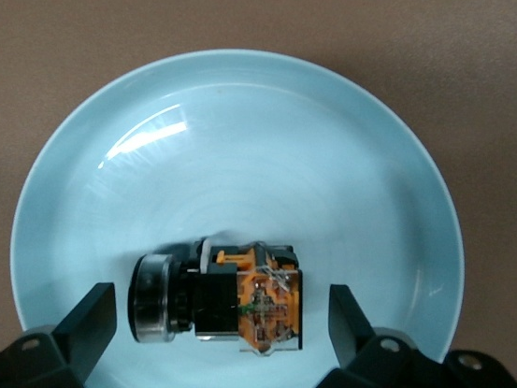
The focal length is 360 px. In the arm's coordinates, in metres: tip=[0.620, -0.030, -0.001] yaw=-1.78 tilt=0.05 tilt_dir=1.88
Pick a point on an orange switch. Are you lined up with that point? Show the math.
Orange switch: at (219, 299)
Spot straight below the gripper: (222, 304)
Gap right in the image ~ 0.002 m
Gap up in the image ~ 0.015 m
Image right, in the arm's axes = (cos(yaw), sin(yaw)) = (cos(-1.78), sin(-1.78)) = (-0.208, -0.978)
Image up, in the arm's axes = (-sin(yaw), cos(yaw)) = (0.978, -0.208)
Move = gap right * image right + gap up * image up = 0.002 * (-0.208, -0.978) + 0.015 * (0.978, -0.208) = (0.014, -0.005) m
New position = tip + move = (0.620, -0.030) + (0.014, -0.005) = (0.634, -0.035) m
Distance to move = sqrt(0.014**2 + (-0.005)**2) = 0.015 m
Lined up (within 0.02 m)? 0.015 < 0.02, so yes
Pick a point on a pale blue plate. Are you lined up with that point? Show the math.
Pale blue plate: at (223, 117)
Spot straight below the gripper: (222, 304)
Gap right in the image ~ 0.004 m
Gap up in the image ~ 0.084 m
Image right, in the arm's axes = (cos(yaw), sin(yaw)) = (cos(-1.78), sin(-1.78)) = (-0.208, -0.978)
Image up, in the arm's axes = (-sin(yaw), cos(yaw)) = (0.978, -0.208)
Move = gap right * image right + gap up * image up = 0.004 * (-0.208, -0.978) + 0.084 * (0.978, -0.208) = (0.081, -0.021) m
New position = tip + move = (0.620, -0.030) + (0.081, -0.021) = (0.701, -0.051) m
Distance to move = sqrt(0.081**2 + (-0.021)**2) = 0.084 m
Lined up (within 0.02 m)? 0.084 >= 0.02, so no
